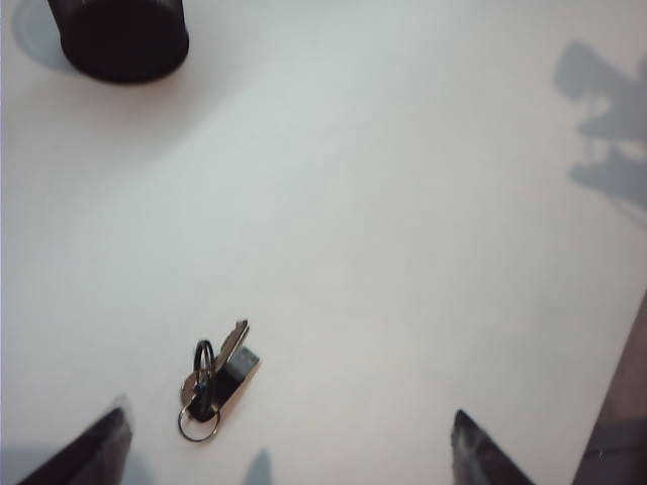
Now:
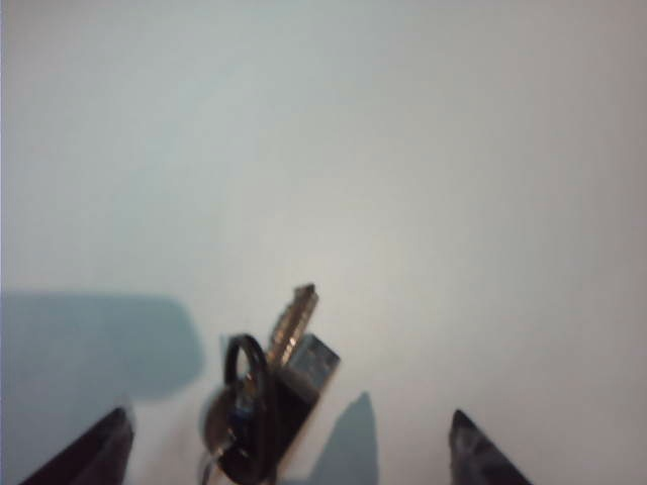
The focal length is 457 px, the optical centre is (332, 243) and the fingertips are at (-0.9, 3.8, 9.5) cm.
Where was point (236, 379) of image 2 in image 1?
[200, 368]
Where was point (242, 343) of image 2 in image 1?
[203, 348]
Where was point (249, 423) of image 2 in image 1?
[205, 390]
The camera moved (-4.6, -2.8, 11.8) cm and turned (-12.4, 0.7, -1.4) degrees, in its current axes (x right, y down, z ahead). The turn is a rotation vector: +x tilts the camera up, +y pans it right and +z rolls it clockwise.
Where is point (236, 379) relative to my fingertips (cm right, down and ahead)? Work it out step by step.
Same point in image 1: (200, 368)
Lens distortion: small
With the camera's turn undone = (200, 368) rotated by (12.4, -0.7, 1.4) degrees = (197, 263)
Shift in y = 263 - 379 = -116 px
Pixels from centre = 263 - 243 = 20 px
Depth = (focal length * move down - pixels from centre * move ahead) / shift = (457 * (-2.8) - 20 * 11.8) / (-116) = (-1279.6 - 236) / (-116) = -1515.6 / (-116) = 13.1 cm
Right of the camera = (x - centre x) * depth / focal length = (236 - 332) * 13.1 / 457 = -2.8 cm
Down from the camera = (y - centre y) * depth / focal length = (379 - 243) * 13.1 / 457 = 3.9 cm
Offset = (right, down, depth) - fingertips = (-2.8, 3.9, 13.1) - (-0.9, 3.8, 9.5) = (-1.9, 0.1, 3.6) cm
Between the fingers? no
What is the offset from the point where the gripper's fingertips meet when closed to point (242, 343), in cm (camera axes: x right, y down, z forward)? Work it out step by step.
Same point in image 1: (203, 348)
Lens distortion: small
With the camera's turn undone = (203, 348) rotated by (12.4, -0.7, 1.4) degrees = (199, 244)
Shift in y = 244 - 343 = -99 px
Pixels from centre = 244 - 243 = 1 px
Depth = (focal length * move down - pixels from centre * move ahead) / shift = (457 * (-2.8) - 1 * 11.8) / (-99) = (-1279.6 - 11.8) / (-99) = -1291.4 / (-99) = 13.0 cm
Right of the camera = (x - centre x) * depth / focal length = (242 - 332) * 13.0 / 457 = -2.6 cm
Down from the camera = (y - centre y) * depth / focal length = (343 - 243) * 13.0 / 457 = 2.8 cm
Offset = (right, down, depth) - fingertips = (-2.6, 2.8, 13.0) - (-0.9, 3.8, 9.5) = (-1.7, -1.0, 3.5) cm
Between the fingers? no
